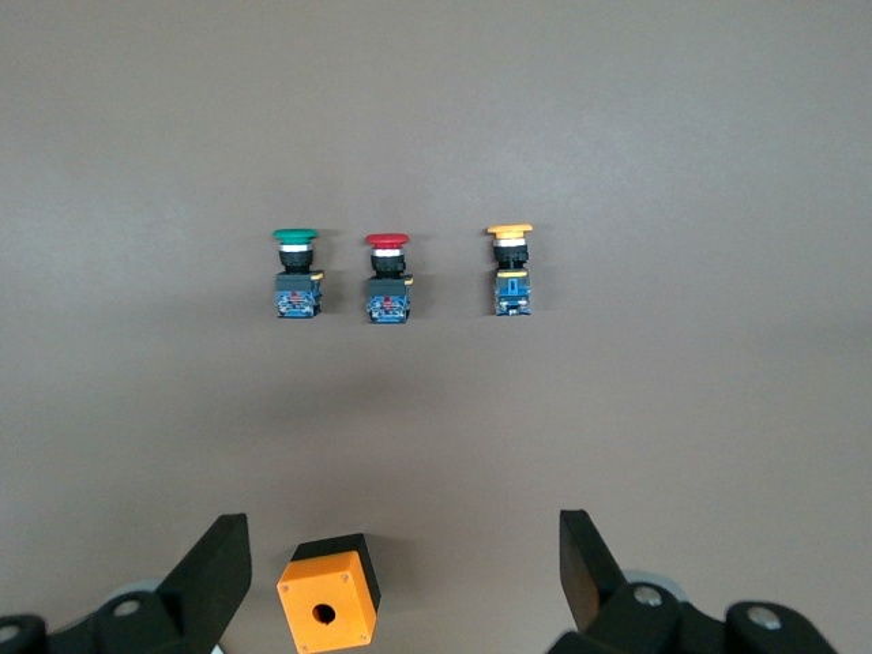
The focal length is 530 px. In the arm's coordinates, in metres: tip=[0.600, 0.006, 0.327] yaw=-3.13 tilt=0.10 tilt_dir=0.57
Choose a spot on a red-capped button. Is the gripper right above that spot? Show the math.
Red-capped button: at (383, 241)
Going straight down, the gripper lands at: (453, 333)
Offset right in the image ≈ -0.057 m
Offset up in the image ≈ 0.085 m
Image right, in the arm's axes = (cos(yaw), sin(yaw)) = (cos(-3.13), sin(-3.13)) = (-1.000, -0.012)
Image up, in the arm's axes = (-sin(yaw), cos(yaw)) = (0.012, -1.000)
Move = offset right * image right + offset up * image up = -0.057 * (-1.000, -0.012) + 0.085 * (0.012, -1.000) = (0.058, -0.084) m
Goal = tip + move = (0.600, 0.006) + (0.058, -0.084) = (0.658, -0.078) m
Length of the move = sqrt(0.058^2 + (-0.084)^2) = 0.102 m
Lined up (within 0.02 m)? 0.102 >= 0.02, so no
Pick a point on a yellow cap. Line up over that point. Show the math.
Yellow cap: at (504, 232)
Going straight down, the gripper lands at: (453, 333)
Offset right in the image ≈ 0.046 m
Offset up in the image ≈ 0.091 m
Image right, in the arm's axes = (cos(yaw), sin(yaw)) = (cos(-3.13), sin(-3.13)) = (-1.000, -0.012)
Image up, in the arm's axes = (-sin(yaw), cos(yaw)) = (0.012, -1.000)
Move = offset right * image right + offset up * image up = 0.046 * (-1.000, -0.012) + 0.091 * (0.012, -1.000) = (-0.045, -0.092) m
Goal = tip + move = (0.600, 0.006) + (-0.045, -0.092) = (0.555, -0.086) m
Length of the move = sqrt((-0.045)^2 + (-0.092)^2) = 0.102 m
Lined up before the move (within 0.02 m)? 0.102 >= 0.02, so no
